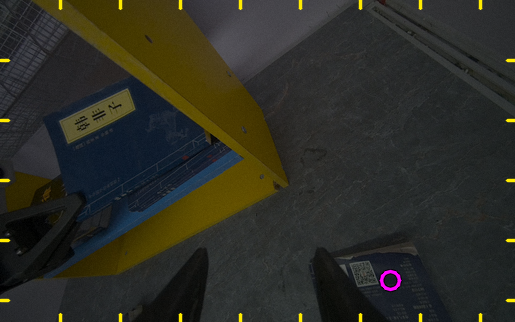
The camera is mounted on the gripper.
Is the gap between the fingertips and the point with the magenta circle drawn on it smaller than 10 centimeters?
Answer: no
